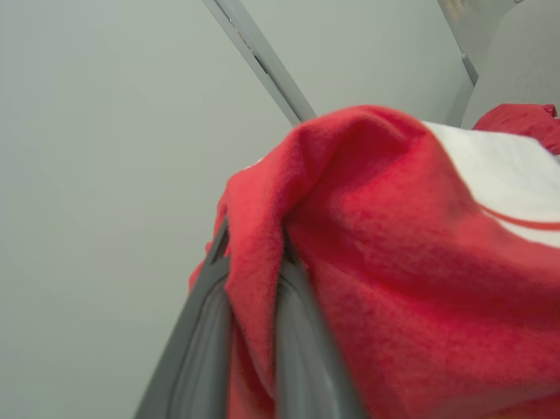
(1) Which is further into the scene, the point at x=186, y=121 or the point at x=2, y=336? Use a full sentence.
Solution: Checking the point at x=186, y=121 against the point at x=2, y=336, the farther from the camera turns out to be the point at x=186, y=121.
(2) What's the 3D distance the point at x=35, y=111 to the point at x=28, y=278? Use a full sentence.
Solution: The direct distance between the point at x=35, y=111 and the point at x=28, y=278 works out to 23.1 centimetres.
(3) From where the camera sits, does the point at x=35, y=111 lie nearer than the point at x=540, y=0? (yes/no)
Solution: yes
(4) Please report the distance between the lens and the point at x=146, y=371. Use a full sentence.
Solution: The camera sees the point at x=146, y=371 at a depth of 46.2 centimetres.
